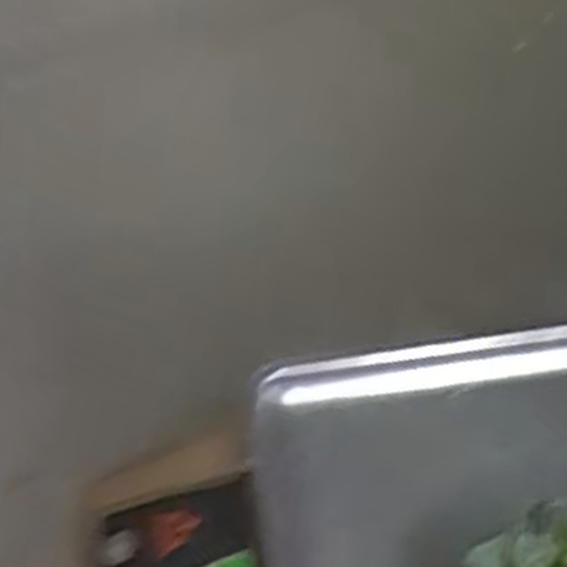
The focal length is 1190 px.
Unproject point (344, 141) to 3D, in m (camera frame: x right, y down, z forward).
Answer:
(0.067, -0.154, 1.290)

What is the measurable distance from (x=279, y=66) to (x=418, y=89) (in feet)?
0.501

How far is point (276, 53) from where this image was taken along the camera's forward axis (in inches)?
50.31

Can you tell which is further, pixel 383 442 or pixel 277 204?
pixel 277 204

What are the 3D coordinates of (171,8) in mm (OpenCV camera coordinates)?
(-115, -284, 1248)

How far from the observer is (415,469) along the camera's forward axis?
563 mm

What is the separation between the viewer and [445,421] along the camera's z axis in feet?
1.903

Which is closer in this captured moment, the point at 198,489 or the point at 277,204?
the point at 198,489

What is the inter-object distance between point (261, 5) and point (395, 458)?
2.554 ft

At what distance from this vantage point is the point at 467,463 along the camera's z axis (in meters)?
0.562

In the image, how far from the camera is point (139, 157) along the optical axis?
138.7 centimetres

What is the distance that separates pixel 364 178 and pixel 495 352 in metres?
0.736

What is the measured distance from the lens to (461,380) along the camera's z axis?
0.582 meters

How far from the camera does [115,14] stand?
49.86 inches

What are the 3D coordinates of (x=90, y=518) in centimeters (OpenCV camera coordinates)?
(-10.4, 12.7, 64.6)

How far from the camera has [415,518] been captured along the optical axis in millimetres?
541

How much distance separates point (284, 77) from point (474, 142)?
218 millimetres

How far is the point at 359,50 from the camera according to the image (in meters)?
1.254

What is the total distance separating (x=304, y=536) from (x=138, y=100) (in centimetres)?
87.9

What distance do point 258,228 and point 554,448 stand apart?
83.5cm
